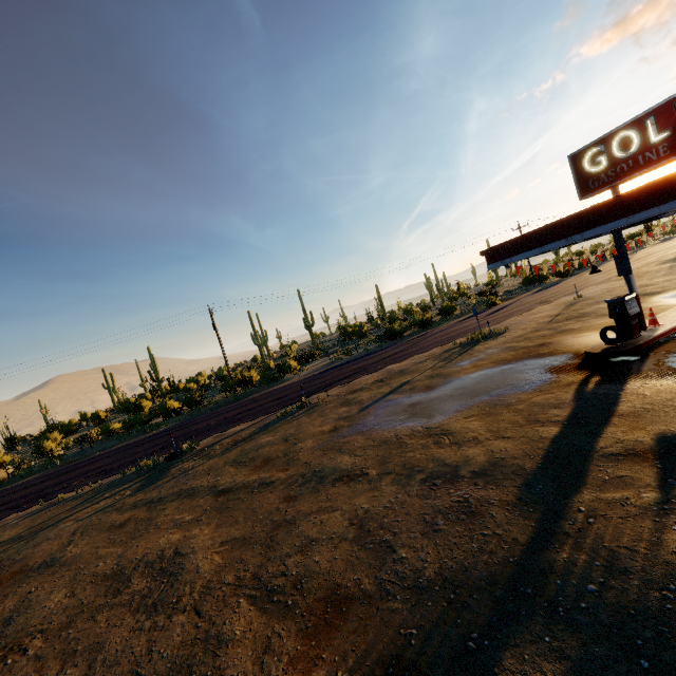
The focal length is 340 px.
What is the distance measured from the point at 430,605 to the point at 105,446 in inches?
1102

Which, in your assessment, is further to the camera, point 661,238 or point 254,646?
point 661,238

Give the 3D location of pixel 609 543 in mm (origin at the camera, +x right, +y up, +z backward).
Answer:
(3605, -2723, -4480)

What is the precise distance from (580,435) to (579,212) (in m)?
6.41

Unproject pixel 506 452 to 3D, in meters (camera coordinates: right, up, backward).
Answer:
(3.68, -2.50, -7.38)

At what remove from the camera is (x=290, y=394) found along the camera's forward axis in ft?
71.6

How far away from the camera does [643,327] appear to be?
12.3m

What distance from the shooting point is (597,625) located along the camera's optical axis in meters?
3.59

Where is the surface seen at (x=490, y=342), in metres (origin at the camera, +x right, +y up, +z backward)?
(8.48, -0.26, -18.78)

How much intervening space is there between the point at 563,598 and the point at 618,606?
515mm

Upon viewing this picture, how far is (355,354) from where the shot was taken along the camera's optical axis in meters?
32.3

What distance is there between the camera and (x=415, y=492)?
7035 millimetres

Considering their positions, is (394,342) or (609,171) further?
(394,342)

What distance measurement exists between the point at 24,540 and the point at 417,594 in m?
13.8

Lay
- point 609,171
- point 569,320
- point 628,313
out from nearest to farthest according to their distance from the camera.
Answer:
point 609,171, point 628,313, point 569,320

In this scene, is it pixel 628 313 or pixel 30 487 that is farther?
pixel 30 487

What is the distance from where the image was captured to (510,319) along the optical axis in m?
23.9

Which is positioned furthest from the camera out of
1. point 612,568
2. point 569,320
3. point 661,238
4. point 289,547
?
point 661,238

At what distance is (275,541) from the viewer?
6.98 metres

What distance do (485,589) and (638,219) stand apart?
943 centimetres

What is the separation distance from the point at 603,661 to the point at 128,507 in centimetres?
1288

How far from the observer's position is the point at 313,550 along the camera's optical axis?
6.27 m

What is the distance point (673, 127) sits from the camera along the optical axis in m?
8.95
